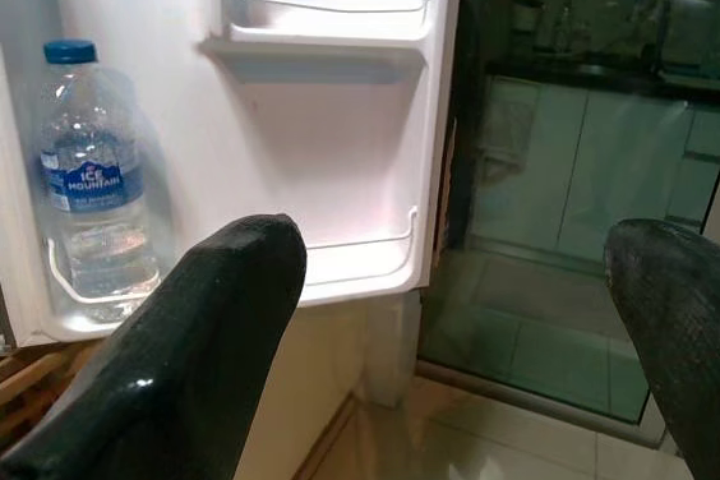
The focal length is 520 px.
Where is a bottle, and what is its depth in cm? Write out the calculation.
Position in the image: (90, 146)
Opposite edges: (68, 39), (109, 295)
Size in pixels = √((109 - 68)² + (295 - 39)²) = 259 px
Actual size ≈ 17.9 cm
Distance from the camera = focal length · actual size / size in pixels = 520 · 17.9 / 259 = 35.9 cm
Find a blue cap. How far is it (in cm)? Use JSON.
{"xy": [67, 50], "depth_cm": 32.3}
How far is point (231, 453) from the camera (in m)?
0.071
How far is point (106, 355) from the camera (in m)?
0.064
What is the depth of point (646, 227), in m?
0.092
